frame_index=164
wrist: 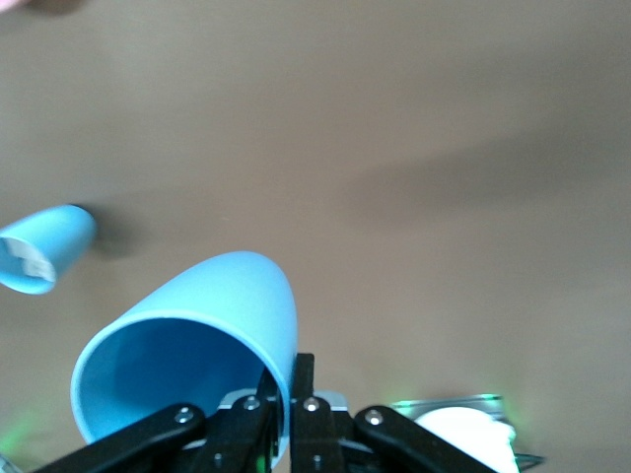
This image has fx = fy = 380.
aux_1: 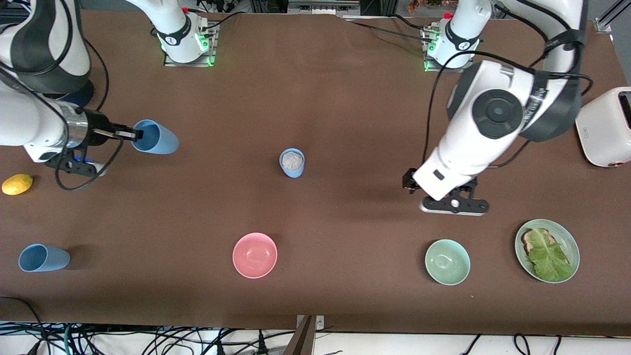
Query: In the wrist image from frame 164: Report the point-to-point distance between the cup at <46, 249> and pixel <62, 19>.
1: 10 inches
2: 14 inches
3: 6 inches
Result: 1
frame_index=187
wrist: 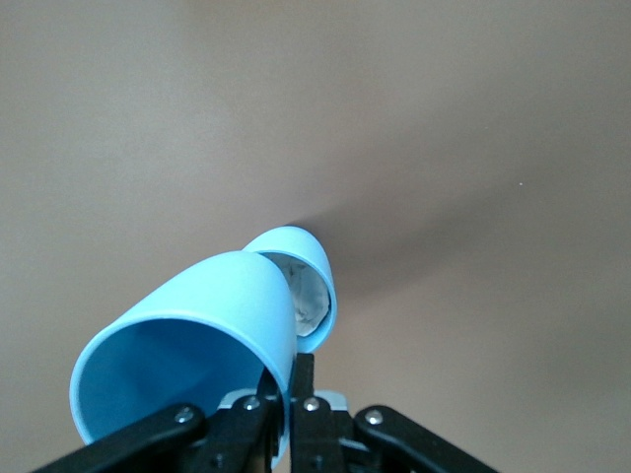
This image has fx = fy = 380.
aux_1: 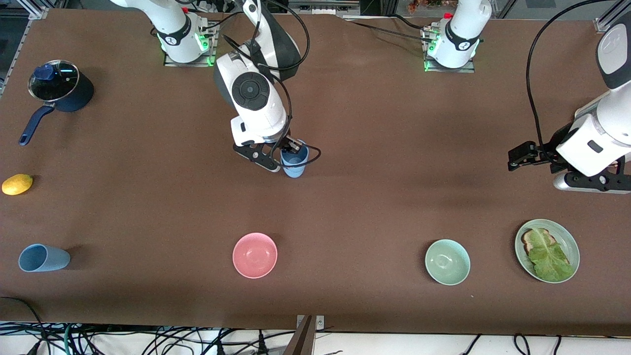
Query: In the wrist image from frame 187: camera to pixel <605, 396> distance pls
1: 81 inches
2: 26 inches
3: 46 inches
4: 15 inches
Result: 4
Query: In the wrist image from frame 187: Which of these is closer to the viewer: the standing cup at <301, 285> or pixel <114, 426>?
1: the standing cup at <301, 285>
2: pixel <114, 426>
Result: 2
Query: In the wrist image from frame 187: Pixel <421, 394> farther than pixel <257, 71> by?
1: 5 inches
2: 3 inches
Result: 2
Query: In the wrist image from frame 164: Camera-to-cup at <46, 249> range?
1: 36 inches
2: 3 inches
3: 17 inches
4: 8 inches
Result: 3
